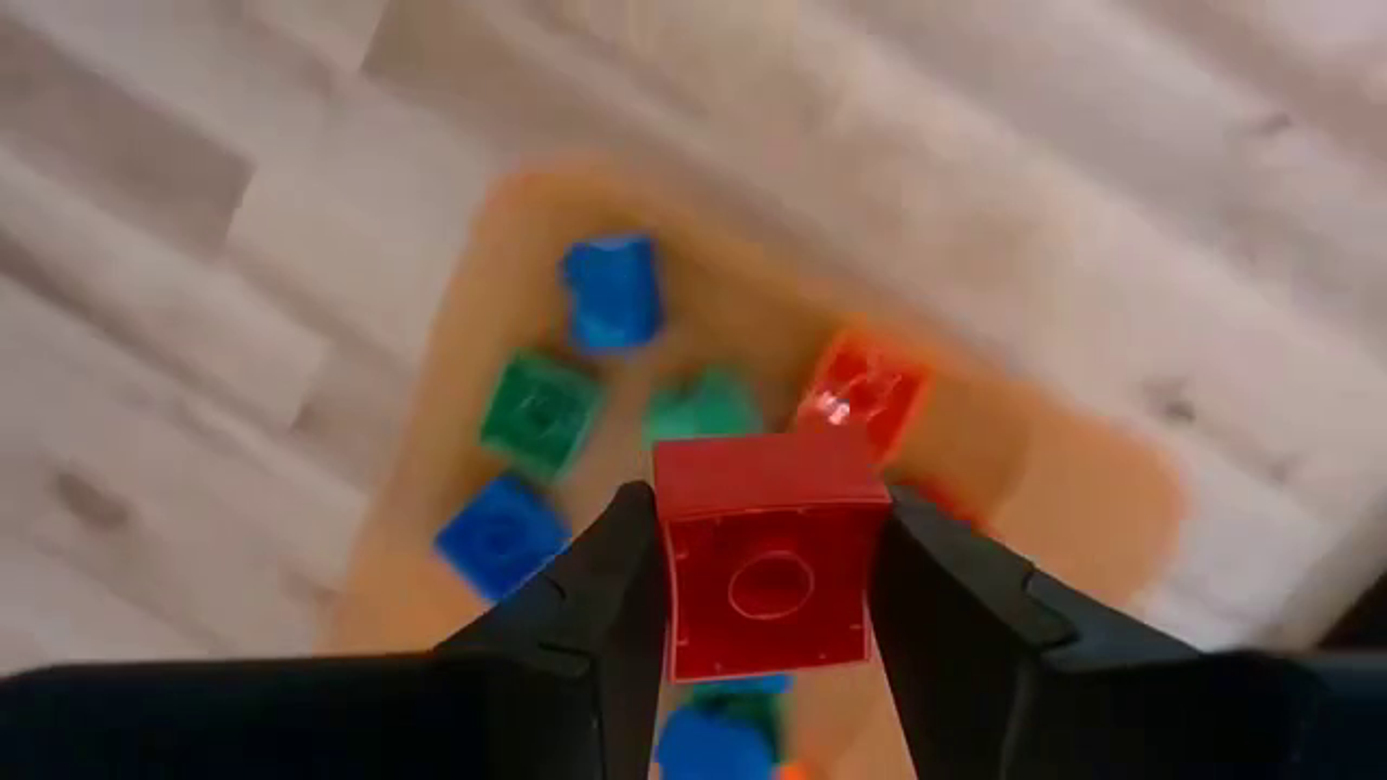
teleop here, will the green cube @ (542, 412) fit between the pads at 20 mm open?
Answer: No
Range to the green cube @ (542, 412)? Tell me briefly.
Answer: I'd estimate 229 mm.
Depth to the red cube @ (772, 501), please. Tell me briefly.
Answer: Approximately 91 mm.
